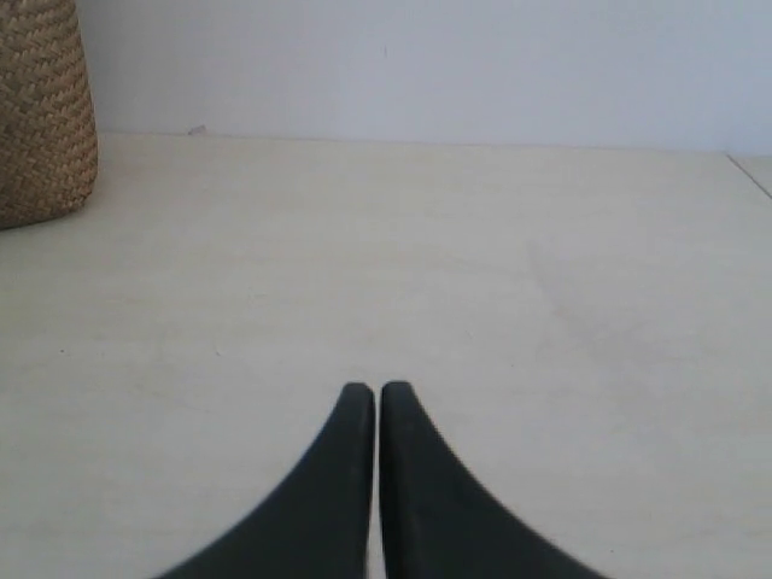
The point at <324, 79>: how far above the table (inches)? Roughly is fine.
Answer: Around 3 inches
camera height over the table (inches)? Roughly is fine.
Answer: Around 10 inches
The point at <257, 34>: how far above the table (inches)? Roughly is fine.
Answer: Around 4 inches
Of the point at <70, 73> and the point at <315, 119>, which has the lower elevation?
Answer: The point at <315, 119>
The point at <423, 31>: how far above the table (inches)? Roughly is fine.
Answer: Around 5 inches
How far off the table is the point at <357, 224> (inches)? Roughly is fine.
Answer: Around 0 inches
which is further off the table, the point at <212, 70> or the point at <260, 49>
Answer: The point at <260, 49>
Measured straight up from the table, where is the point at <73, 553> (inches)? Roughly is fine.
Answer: Around 0 inches
